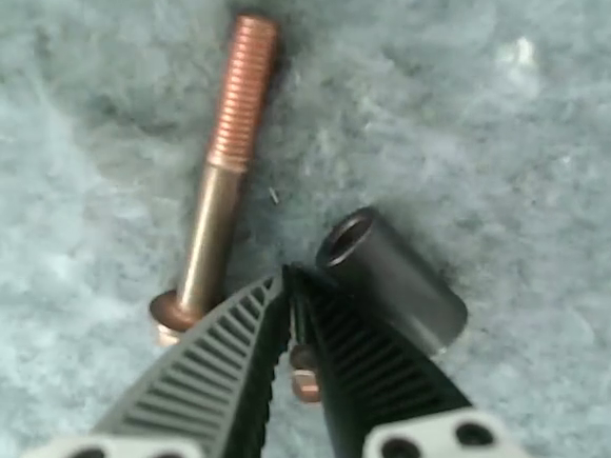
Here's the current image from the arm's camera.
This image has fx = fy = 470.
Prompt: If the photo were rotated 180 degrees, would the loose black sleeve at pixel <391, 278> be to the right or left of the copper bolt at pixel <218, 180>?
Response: Left

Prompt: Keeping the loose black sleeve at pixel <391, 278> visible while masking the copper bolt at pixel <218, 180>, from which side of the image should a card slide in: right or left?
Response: Left

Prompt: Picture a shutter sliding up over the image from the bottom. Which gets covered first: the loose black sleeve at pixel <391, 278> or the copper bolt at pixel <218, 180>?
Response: The loose black sleeve

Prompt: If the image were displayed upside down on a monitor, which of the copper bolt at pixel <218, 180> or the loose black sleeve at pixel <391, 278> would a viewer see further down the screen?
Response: The copper bolt

